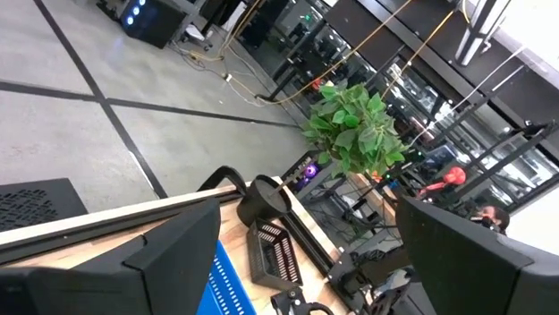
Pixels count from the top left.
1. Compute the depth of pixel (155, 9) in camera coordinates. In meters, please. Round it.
The depth is 3.09 meters.
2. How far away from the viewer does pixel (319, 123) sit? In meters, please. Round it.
0.58 meters.
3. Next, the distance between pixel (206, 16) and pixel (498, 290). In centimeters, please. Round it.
Somewhere around 486 centimeters.
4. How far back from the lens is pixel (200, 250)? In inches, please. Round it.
I'd say 3 inches.
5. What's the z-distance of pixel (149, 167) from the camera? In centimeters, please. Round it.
I'd estimate 190 centimeters.
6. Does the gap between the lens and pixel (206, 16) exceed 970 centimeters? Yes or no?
no
